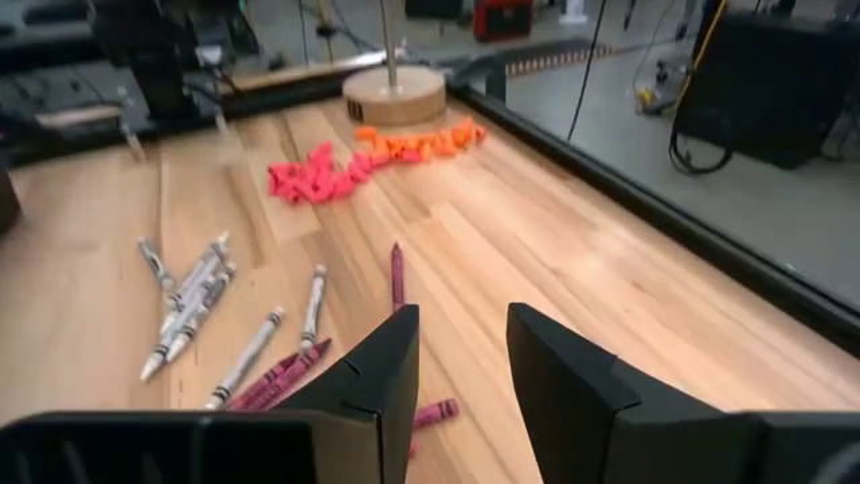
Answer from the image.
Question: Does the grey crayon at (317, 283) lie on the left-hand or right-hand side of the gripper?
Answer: left

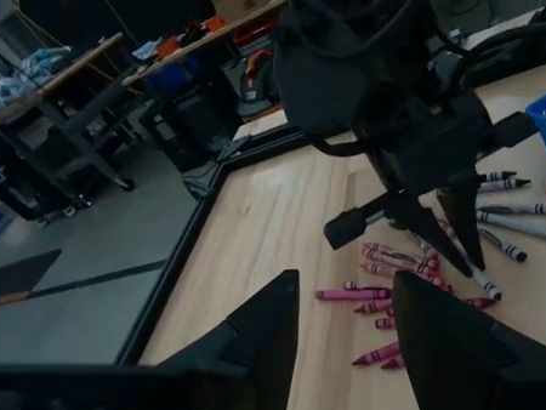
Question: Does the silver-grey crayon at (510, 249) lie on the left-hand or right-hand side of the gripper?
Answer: right

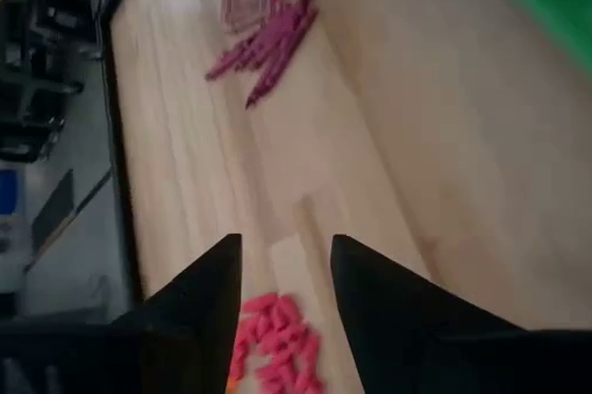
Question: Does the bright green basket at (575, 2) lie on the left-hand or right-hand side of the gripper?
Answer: right

